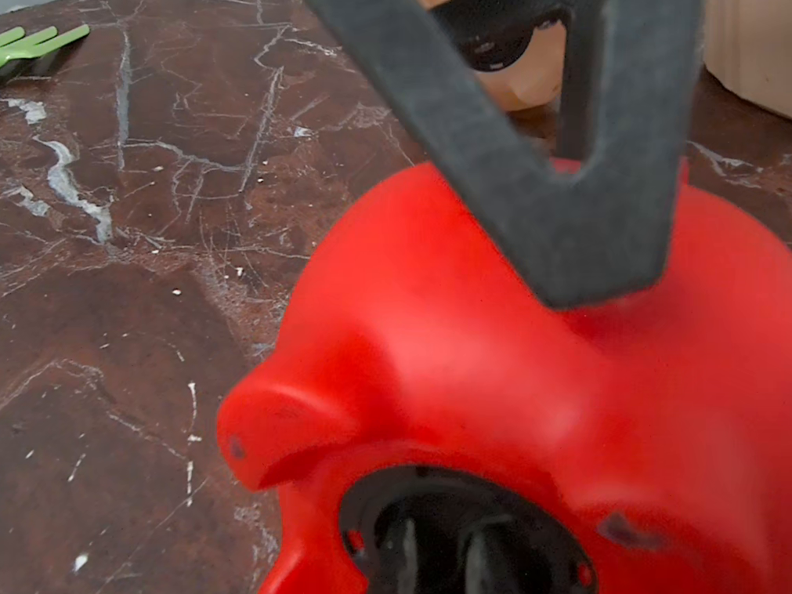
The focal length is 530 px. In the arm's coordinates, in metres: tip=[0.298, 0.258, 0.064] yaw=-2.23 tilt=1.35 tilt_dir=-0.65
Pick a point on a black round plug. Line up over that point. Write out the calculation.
Black round plug: at (551, 571)
Spot straight below the gripper: (441, 542)
Offset right in the image ≈ 0.017 m
Offset up in the image ≈ -0.010 m
Image right, in the arm's axes = (cos(yaw), sin(yaw)) = (cos(-2.23), sin(-2.23)) = (-0.612, -0.790)
Image up, in the arm's axes = (-sin(yaw), cos(yaw)) = (0.790, -0.612)
Move = offset right × image right + offset up × image up = 0.017 × (-0.612, -0.790) + (-0.010) × (0.790, -0.612) = (-0.018, -0.007) m
Target = tip + move = (0.298, 0.258) + (-0.018, -0.007) = (0.280, 0.251) m
Distance to move = √((-0.018)² + (-0.007)²) = 0.019 m
Lined up before the move (within 0.02 m)? 0.019 < 0.02, so yes
